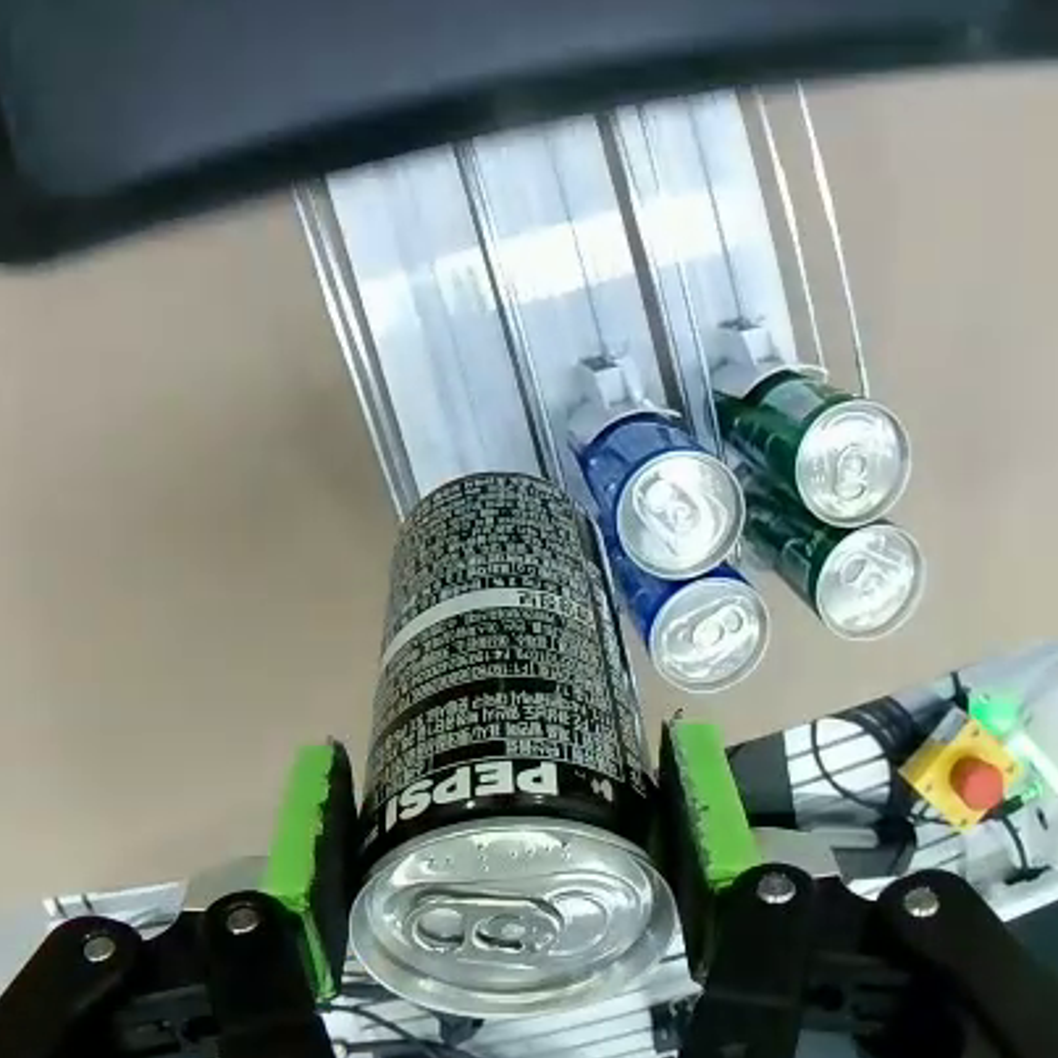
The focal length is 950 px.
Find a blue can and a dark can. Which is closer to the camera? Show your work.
Blue can: pixel (673, 502), depth: about 35.9 cm
Dark can: pixel (515, 896), depth: about 12.7 cm
Depths: 12.7 < 35.9
Closer: dark can
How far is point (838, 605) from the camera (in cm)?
37.0
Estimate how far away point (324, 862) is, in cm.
12.5
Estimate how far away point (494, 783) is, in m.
0.129
